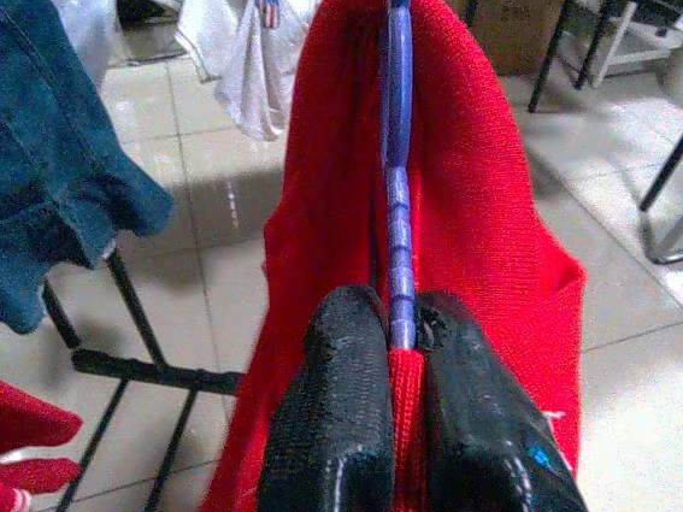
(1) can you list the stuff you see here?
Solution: there's a red knit garment, a bluish-purple rod, black gripper fingers, a denim piece, a black metal rack, some white cloths and a brown box.
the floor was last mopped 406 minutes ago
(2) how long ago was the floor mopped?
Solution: it was mopped 406 minutes ago.
(3) Tell me: the point at (272,86) or the purple bar at pixel (396,184), which is nearer the camera?
Solution: Between the point at (272,86) and the purple bar at pixel (396,184), the lens is nearest to the purple bar at pixel (396,184).
(4) For the point at (125,490) and the point at (417,99), whose distance to the camera is larger?
Solution: Comparing the point at (125,490) with the point at (417,99), the object at greater depth is the point at (125,490).
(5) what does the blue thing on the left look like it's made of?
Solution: it looks like denim.
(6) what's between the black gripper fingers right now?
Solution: it's touching some red knitted fabric, with a bluish-purple rod running down to it.
